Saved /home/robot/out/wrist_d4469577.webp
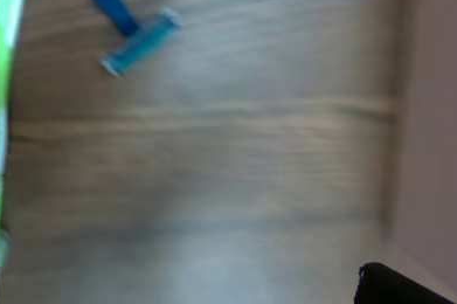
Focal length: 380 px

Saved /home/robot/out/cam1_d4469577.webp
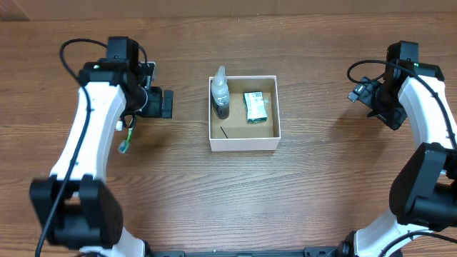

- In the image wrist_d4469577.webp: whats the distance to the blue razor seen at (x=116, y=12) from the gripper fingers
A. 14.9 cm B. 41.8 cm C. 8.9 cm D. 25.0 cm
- A. 14.9 cm
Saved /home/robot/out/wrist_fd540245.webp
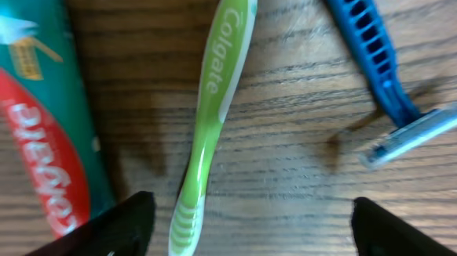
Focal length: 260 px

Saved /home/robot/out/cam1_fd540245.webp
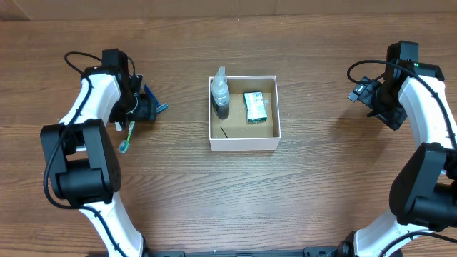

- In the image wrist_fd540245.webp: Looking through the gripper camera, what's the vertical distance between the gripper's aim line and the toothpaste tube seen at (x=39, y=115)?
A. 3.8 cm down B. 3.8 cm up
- B. 3.8 cm up
